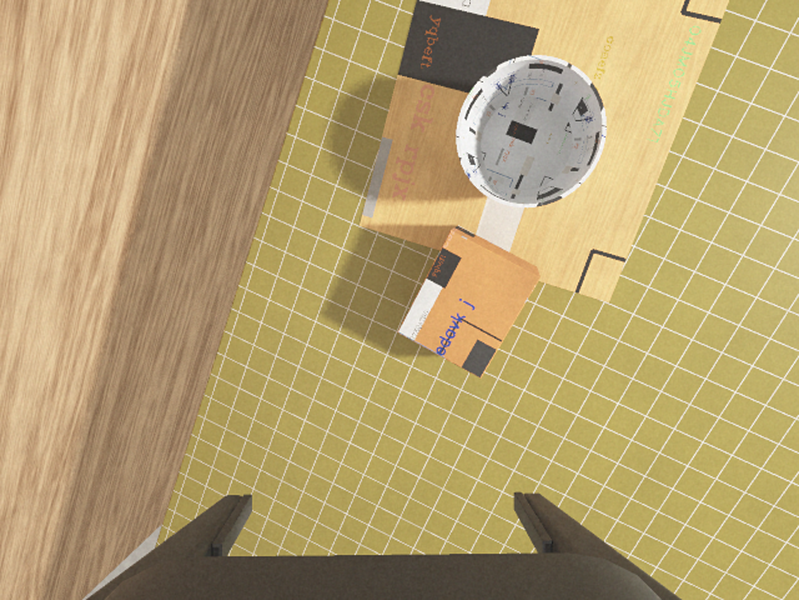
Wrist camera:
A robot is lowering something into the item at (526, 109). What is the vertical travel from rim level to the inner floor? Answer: 8.5 centimetres.
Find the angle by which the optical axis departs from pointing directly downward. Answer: 17°.
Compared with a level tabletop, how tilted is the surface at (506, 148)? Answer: 0°.
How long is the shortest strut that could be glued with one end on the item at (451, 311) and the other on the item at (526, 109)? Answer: 3.9 centimetres.
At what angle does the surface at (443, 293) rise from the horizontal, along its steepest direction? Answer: 0°.
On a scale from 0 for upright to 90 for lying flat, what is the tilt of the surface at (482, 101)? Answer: 7°.
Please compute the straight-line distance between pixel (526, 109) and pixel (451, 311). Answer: 19.2 centimetres.
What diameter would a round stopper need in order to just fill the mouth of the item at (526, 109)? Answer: 10.2 centimetres.
